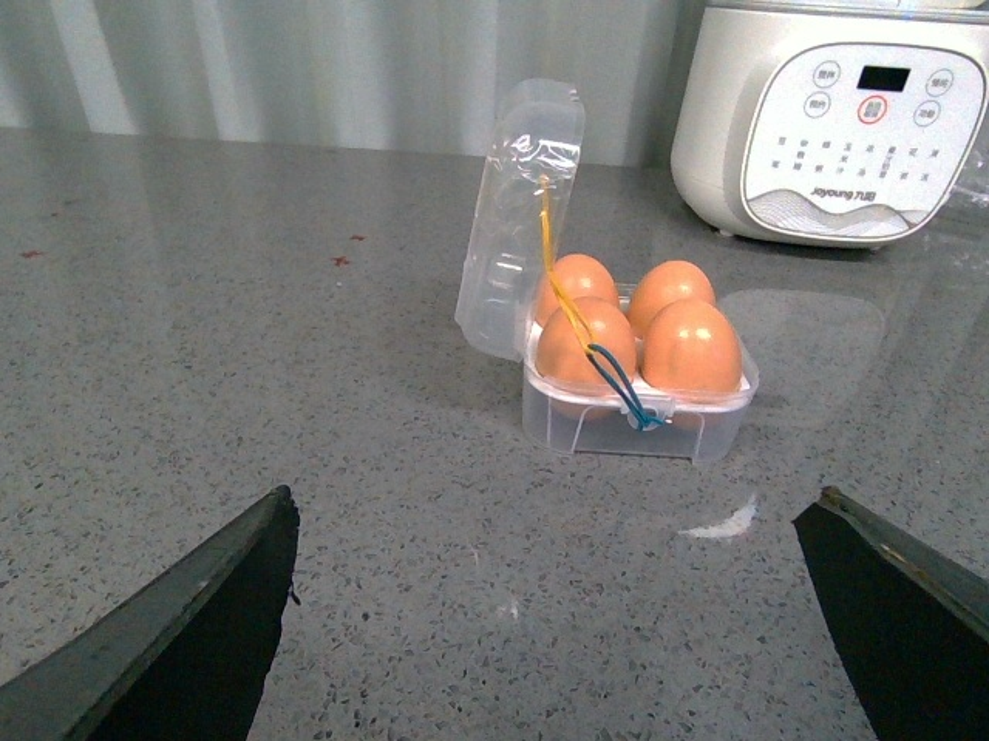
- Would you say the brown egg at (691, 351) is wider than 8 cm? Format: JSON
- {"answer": false}
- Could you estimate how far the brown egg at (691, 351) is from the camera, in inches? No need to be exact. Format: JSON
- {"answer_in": 10}
